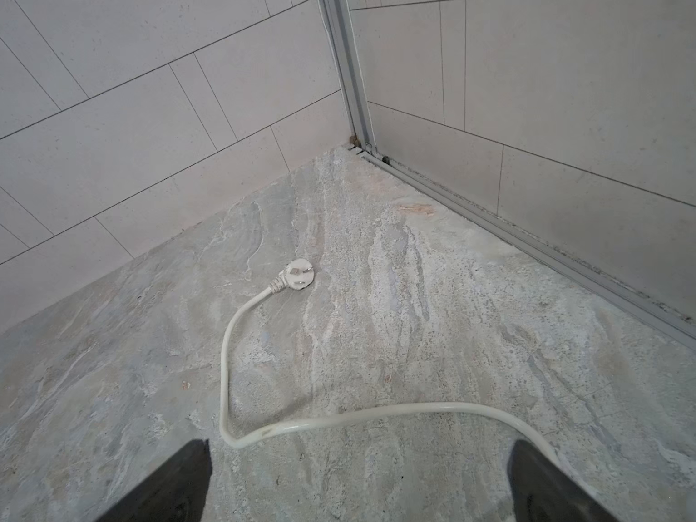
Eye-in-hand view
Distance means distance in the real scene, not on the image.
As the crow flies, point column 273, row 459 to point column 159, row 392 is 15.4 centimeters.
The estimated depth of point column 273, row 459 from the camera is 22.5 centimeters.
Between point column 85, row 77 and point column 499, row 264, the one that comes first in depth is point column 499, row 264.
Point column 159, row 392 appears at a camera distance of 30.0 centimeters.
Depth comparison of point column 564, row 292 and point column 580, row 249: the farther is point column 580, row 249.
The depth at point column 308, row 450 is 22.3 centimeters.
